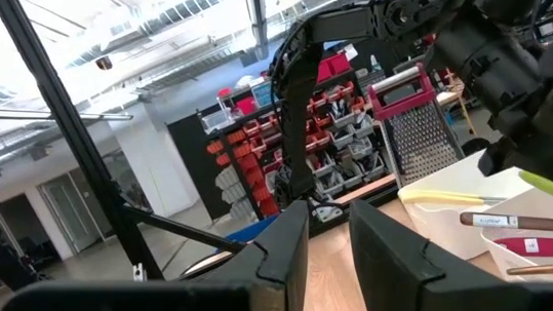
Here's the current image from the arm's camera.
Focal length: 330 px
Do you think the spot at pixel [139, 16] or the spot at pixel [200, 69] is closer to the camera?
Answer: the spot at pixel [139, 16]
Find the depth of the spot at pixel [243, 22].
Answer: 14.2 ft
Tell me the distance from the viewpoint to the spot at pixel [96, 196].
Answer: 2.3 ft
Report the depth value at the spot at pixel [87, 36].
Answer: 11.9 ft
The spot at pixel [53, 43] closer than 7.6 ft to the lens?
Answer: no
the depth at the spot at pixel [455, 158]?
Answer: 1.9 ft
